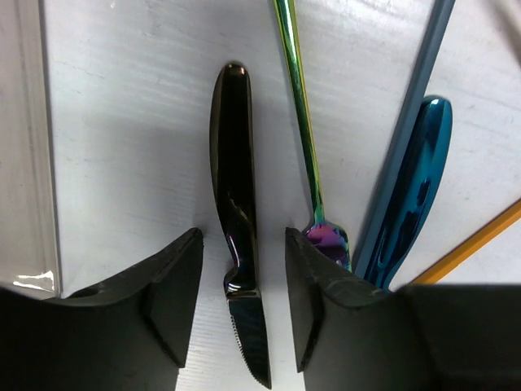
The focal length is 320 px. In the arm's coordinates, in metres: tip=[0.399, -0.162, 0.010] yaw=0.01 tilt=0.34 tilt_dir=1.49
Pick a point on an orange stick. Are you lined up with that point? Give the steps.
Orange stick: at (510, 215)
Spot straight below the gripper: (243, 234)
Gap right in the picture ~ 0.119 m
Gap up in the picture ~ 0.013 m
Picture right, in the arm's axes = (cos(yaw), sin(yaw)) = (cos(0.01), sin(0.01)) = (1.000, 0.010)
Picture up, in the arm's axes = (-sin(yaw), cos(yaw)) = (-0.010, 1.000)
Move = gap right * picture right + gap up * picture up = 0.119 * (1.000, 0.010) + 0.013 * (-0.010, 1.000) = (0.119, 0.014) m
Target = tip + move = (0.399, -0.162) + (0.119, 0.014) = (0.518, -0.148) m
Distance to move = sqrt(0.119**2 + 0.014**2) = 0.120 m
Lined up (within 0.02 m)? 0.120 >= 0.02, so no
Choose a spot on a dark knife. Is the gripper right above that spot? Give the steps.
Dark knife: at (230, 117)
Spot straight below the gripper: (243, 234)
Gap right in the picture ~ -0.002 m
Gap up in the picture ~ 0.057 m
Picture right, in the arm's axes = (cos(yaw), sin(yaw)) = (cos(0.01), sin(0.01)) = (1.000, 0.010)
Picture up, in the arm's axes = (-sin(yaw), cos(yaw)) = (-0.010, 1.000)
Move = gap right * picture right + gap up * picture up = -0.002 * (1.000, 0.010) + 0.057 * (-0.010, 1.000) = (-0.003, 0.057) m
Target = tip + move = (0.399, -0.162) + (-0.003, 0.057) = (0.396, -0.105) m
Distance to move = sqrt((-0.003)**2 + 0.057**2) = 0.057 m
Lined up (within 0.02 m)? 0.057 >= 0.02, so no
